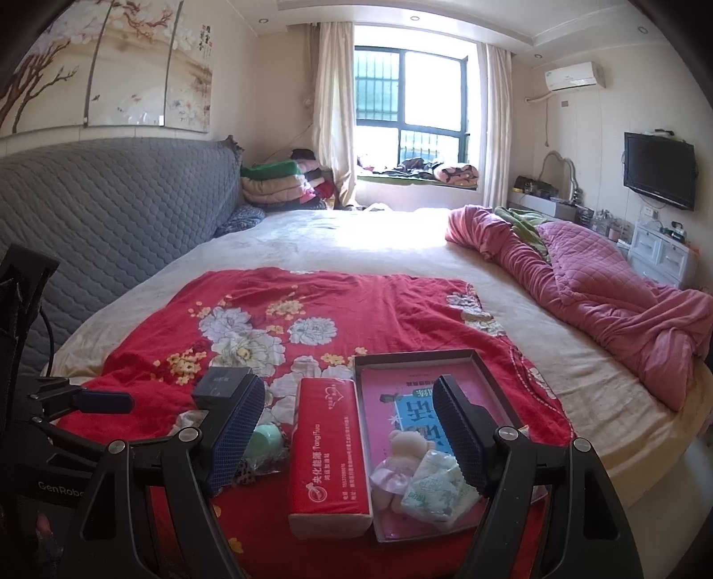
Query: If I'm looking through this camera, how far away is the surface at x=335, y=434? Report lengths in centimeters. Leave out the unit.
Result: 26.1
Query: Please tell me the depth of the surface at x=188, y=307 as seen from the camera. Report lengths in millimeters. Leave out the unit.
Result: 631
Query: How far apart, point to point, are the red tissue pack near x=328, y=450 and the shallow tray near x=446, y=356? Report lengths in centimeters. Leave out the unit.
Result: 30.2
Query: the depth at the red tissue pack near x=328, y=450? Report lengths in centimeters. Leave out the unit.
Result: 24.1
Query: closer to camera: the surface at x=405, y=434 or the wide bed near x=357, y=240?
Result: surface at x=405, y=434
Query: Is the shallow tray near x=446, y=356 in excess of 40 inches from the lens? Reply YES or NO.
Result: NO
